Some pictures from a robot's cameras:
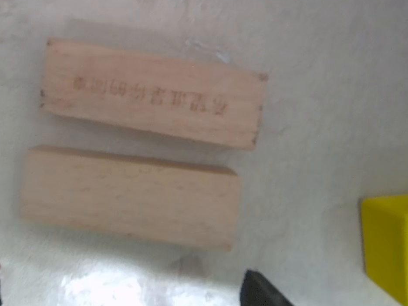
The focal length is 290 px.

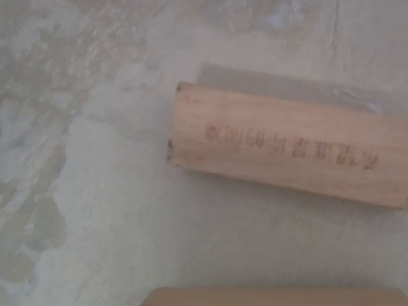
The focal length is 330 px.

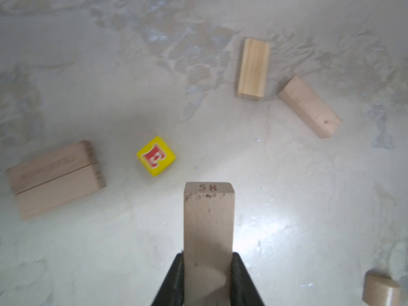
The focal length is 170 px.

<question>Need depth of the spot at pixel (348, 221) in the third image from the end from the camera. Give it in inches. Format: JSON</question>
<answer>{"answer_in": 5.1}</answer>
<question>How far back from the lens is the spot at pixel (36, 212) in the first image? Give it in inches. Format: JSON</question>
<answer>{"answer_in": 3.8}</answer>
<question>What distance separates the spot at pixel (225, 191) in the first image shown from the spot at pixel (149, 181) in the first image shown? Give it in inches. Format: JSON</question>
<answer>{"answer_in": 1.0}</answer>
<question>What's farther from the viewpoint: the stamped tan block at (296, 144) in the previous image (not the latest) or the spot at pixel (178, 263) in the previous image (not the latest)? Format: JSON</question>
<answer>{"answer": "spot at pixel (178, 263) in the previous image (not the latest)"}</answer>
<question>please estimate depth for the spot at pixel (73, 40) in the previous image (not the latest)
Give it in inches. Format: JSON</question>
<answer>{"answer_in": 5.5}</answer>
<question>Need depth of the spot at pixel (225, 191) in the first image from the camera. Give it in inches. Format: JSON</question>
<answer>{"answer_in": 4.2}</answer>
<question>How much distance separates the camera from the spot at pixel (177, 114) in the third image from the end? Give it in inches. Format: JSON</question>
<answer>{"answer_in": 3.9}</answer>
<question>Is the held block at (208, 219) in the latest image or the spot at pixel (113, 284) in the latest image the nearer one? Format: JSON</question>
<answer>{"answer": "held block at (208, 219) in the latest image"}</answer>
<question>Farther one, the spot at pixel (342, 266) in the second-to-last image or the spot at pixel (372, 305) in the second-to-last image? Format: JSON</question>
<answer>{"answer": "spot at pixel (342, 266) in the second-to-last image"}</answer>
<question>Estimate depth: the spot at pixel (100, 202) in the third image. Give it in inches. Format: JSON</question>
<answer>{"answer_in": 7.5}</answer>
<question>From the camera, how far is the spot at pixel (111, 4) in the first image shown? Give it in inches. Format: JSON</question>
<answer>{"answer_in": 4.1}</answer>
